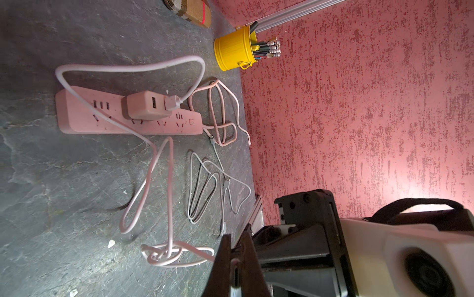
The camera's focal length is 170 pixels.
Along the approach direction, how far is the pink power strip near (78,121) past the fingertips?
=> Close to 9.9 centimeters.
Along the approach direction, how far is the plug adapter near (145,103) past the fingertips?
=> Close to 13.0 centimeters.
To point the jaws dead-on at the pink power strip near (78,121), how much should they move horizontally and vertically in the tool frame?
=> You'd move 15.9 centimeters to the left and 3.4 centimeters up.
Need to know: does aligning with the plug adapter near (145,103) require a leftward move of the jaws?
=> Yes
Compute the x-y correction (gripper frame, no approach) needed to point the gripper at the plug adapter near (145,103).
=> To center the plug adapter near (145,103) on the tool axis, the gripper moves 10.3 centimeters to the left and 4.3 centimeters up.
